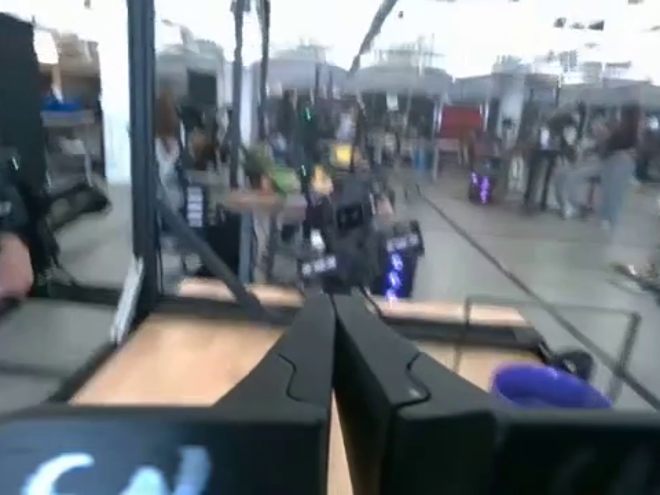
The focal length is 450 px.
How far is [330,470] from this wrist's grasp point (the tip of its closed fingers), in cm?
48.5

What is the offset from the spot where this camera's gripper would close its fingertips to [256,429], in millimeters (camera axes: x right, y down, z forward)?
(-8, -6, -75)

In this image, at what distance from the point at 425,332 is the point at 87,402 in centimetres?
59.2

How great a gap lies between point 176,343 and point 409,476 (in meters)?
0.806

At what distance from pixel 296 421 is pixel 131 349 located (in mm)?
833

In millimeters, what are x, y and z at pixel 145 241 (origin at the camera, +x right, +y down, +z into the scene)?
(-371, -12, 870)

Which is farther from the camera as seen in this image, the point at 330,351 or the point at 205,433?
the point at 330,351

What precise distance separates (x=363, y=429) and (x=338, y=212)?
1.925 ft

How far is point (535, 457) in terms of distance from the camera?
0.123ft

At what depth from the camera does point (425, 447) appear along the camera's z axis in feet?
0.179

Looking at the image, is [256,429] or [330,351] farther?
[330,351]

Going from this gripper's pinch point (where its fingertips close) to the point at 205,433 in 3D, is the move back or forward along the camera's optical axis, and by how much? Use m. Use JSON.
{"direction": "back", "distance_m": 0.075}

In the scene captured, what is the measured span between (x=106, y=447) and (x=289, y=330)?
0.049m

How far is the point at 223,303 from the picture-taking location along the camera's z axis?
0.951m

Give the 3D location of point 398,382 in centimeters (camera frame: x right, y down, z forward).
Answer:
(1.0, 2.0, 6.6)

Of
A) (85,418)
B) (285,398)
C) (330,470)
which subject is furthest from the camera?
(330,470)

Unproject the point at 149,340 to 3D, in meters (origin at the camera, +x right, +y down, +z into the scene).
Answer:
(-0.336, 0.172, 0.805)

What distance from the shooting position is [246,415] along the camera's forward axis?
35 millimetres

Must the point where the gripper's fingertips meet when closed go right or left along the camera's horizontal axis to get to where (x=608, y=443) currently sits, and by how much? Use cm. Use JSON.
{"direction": "right", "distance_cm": 2.0}

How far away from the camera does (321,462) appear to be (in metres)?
0.037

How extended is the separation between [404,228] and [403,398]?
625 millimetres

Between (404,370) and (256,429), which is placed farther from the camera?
(404,370)

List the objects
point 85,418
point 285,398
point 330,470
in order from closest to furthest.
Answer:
point 85,418 < point 285,398 < point 330,470

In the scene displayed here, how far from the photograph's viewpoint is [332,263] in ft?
2.136

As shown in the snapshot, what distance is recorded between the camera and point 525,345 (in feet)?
2.742

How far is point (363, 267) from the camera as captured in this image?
25.03 inches

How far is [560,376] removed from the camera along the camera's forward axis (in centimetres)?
54.2
